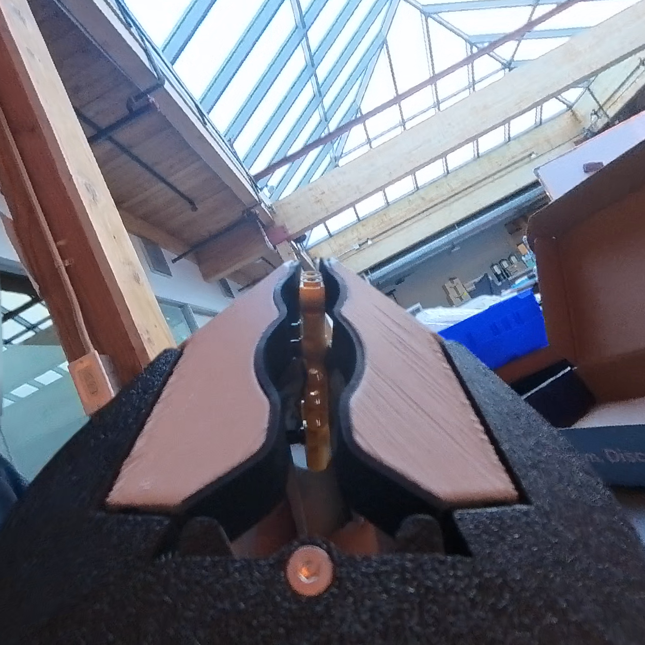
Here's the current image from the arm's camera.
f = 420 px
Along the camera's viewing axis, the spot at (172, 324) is 15.1 ft out.
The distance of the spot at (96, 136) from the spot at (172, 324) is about 7.0 ft.
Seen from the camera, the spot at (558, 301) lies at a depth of 2.1 ft.
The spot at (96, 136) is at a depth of 10.0 ft.
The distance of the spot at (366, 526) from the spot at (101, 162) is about 13.6 ft.
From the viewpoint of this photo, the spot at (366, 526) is 0.6 ft away.
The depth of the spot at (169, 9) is 11.4 ft.
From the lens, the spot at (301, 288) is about 0.4 ft away.
